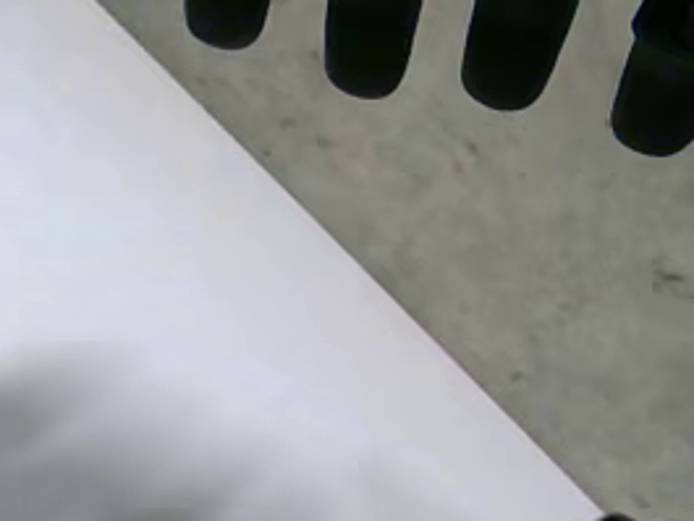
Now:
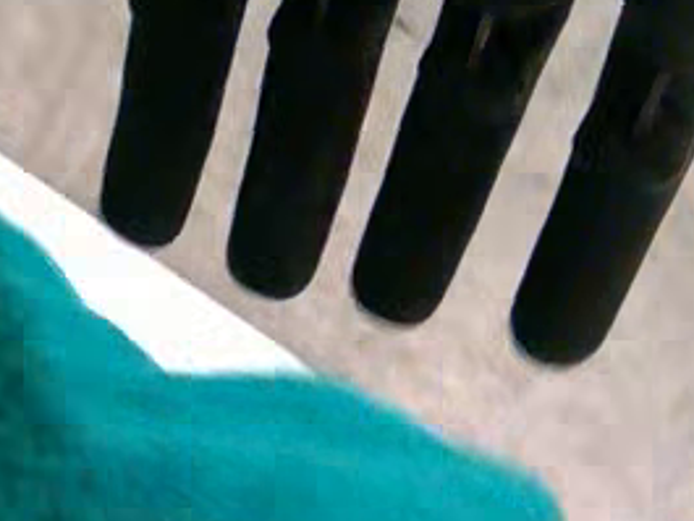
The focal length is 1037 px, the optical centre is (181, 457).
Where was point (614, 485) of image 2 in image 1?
[486, 291]
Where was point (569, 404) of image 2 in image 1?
[460, 208]
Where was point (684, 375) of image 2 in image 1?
[567, 196]
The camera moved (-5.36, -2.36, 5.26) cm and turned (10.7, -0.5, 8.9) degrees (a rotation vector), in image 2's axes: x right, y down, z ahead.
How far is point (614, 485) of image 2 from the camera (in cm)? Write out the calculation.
Match in image 1: (486, 291)
Lens distortion: small
With the camera's turn undone = (486, 291) rotated by (-10.7, 0.5, -8.9) degrees = (477, 440)
Disparity in x = 477 - 614 = -137 px
Pixels from centre = 477 - 181 = 296 px
Depth = (focal length * move right - pixels from centre * move ahead) / disparity = (1037 * (-5.36) - 296 * 5.26) / (-137) = (-5558.32 - 1556.96) / (-137) = -7115.28 / (-137) = 51.9 cm
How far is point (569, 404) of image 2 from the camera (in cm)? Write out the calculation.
Match in image 1: (460, 208)
Lens distortion: small
With the camera's turn undone = (460, 208) rotated by (-10.7, 0.5, -8.9) degrees = (435, 366)
Disparity in x = 435 - 569 = -134 px
Pixels from centre = 435 - 181 = 254 px
Depth = (focal length * move right - pixels from centre * move ahead) / disparity = (1037 * (-5.36) - 254 * 5.26) / (-134) = (-5558.32 - 1336.04) / (-134) = -6894.36 / (-134) = 51.5 cm
